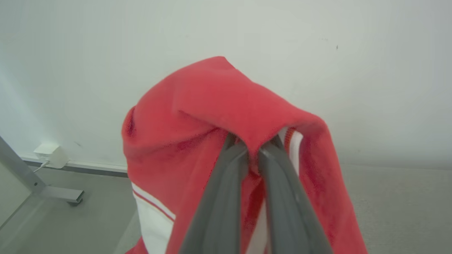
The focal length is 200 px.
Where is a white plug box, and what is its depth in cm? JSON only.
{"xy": [51, 153], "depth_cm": 65.1}
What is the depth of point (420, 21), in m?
0.386
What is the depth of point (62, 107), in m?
0.573
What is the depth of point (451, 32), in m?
0.391
